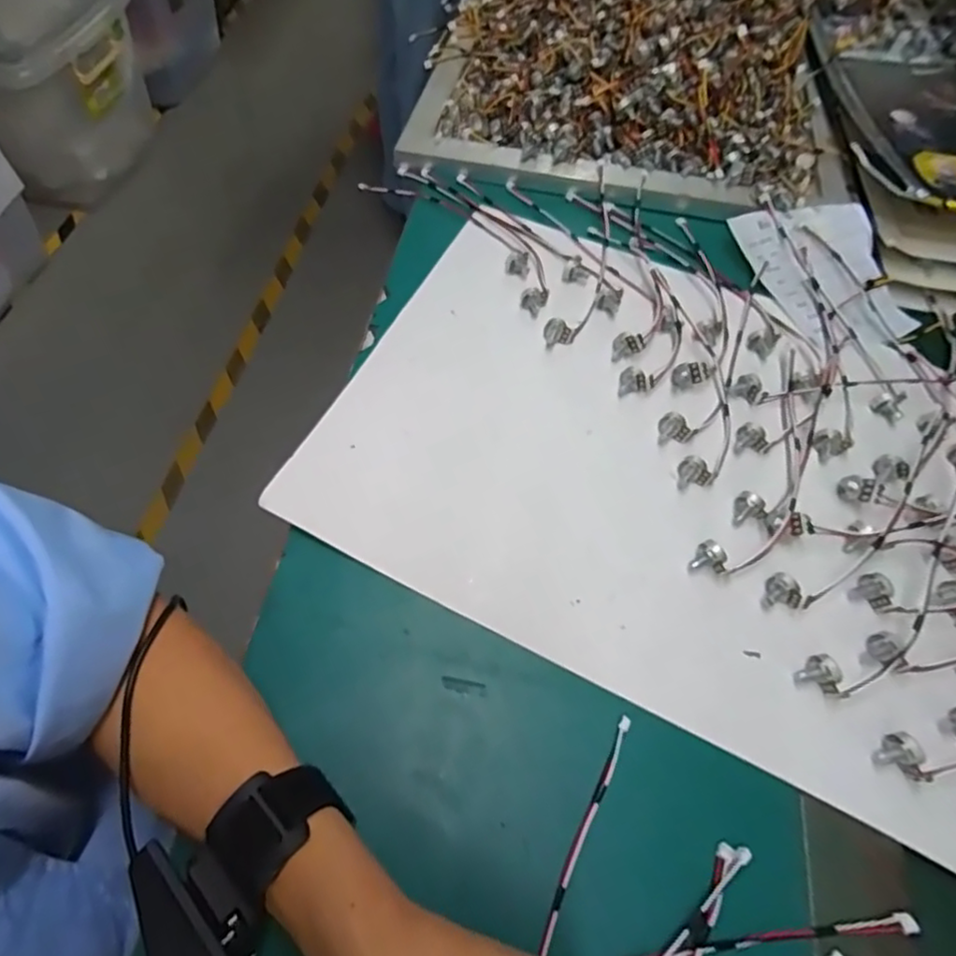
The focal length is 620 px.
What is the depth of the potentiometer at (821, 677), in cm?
34.5
